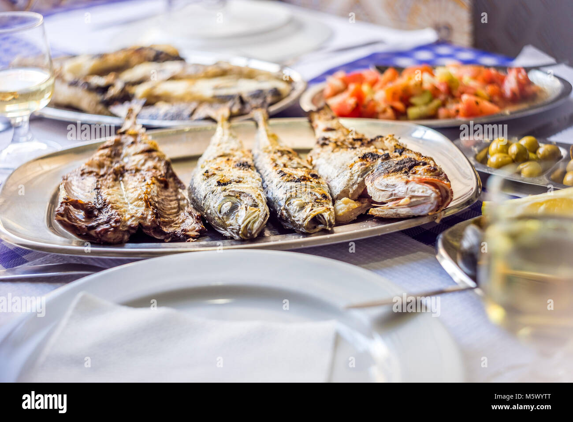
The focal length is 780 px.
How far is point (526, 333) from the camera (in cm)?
49.6
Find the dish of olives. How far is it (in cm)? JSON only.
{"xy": [523, 158], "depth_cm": 70.0}
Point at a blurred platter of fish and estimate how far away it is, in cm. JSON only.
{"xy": [166, 86], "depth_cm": 91.1}
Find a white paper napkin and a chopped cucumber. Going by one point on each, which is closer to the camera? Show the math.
White paper napkin: at (178, 348), depth ≈ 51.9 cm
Chopped cucumber: at (423, 110), depth ≈ 83.2 cm
Comparison: 51.9 < 83.2
Closer: white paper napkin
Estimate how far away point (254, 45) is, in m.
1.118
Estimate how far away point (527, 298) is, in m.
0.485
